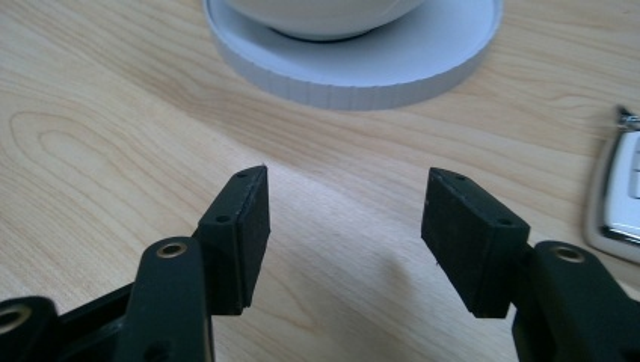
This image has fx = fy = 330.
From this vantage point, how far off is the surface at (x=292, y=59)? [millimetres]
158 mm.

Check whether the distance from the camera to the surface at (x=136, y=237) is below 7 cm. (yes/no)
No.

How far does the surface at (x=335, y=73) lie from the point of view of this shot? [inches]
6.0 in.

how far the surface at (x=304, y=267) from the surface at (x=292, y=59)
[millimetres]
98 mm.

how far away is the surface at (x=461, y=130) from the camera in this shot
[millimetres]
152 mm.

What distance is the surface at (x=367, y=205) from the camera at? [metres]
0.133 m.

